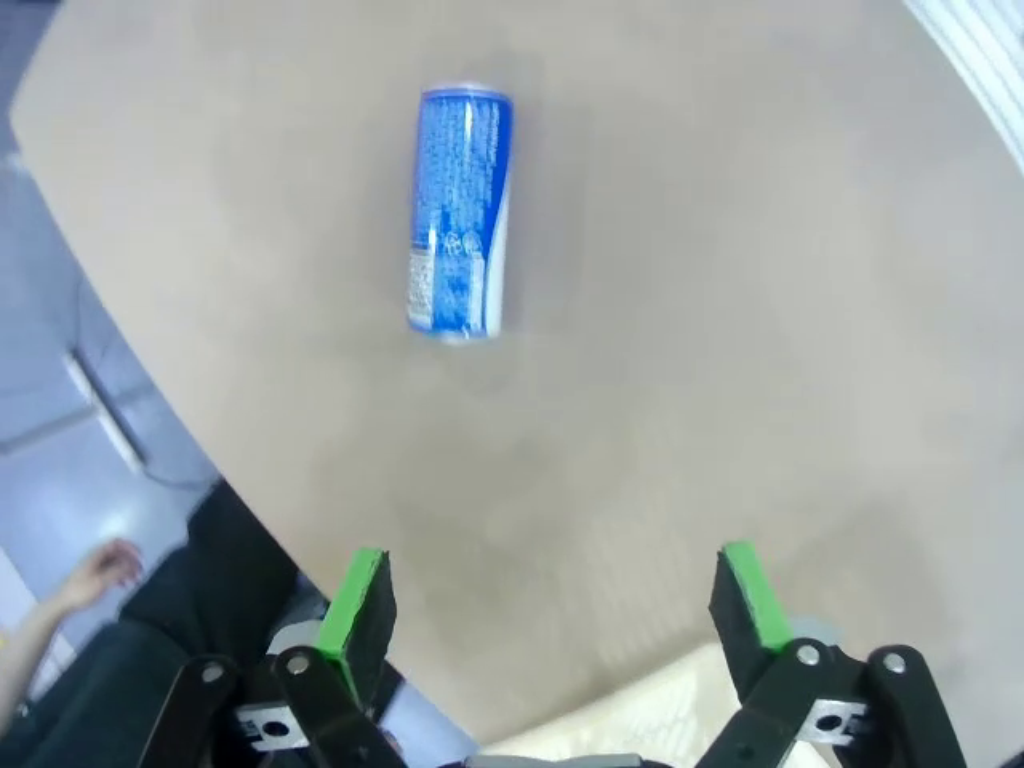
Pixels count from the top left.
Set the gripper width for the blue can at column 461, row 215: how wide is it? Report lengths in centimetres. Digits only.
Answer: 5.2
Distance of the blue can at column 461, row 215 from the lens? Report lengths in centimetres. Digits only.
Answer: 29.0
